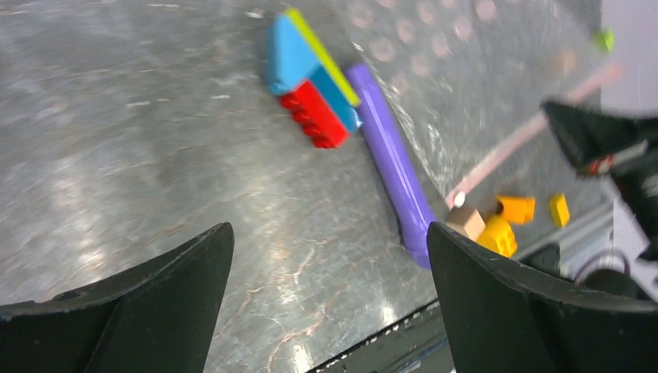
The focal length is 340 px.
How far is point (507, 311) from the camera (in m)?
0.081
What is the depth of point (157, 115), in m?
0.257
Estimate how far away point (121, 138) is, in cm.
24.7
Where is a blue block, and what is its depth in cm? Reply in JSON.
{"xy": [320, 79], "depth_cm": 28.6}
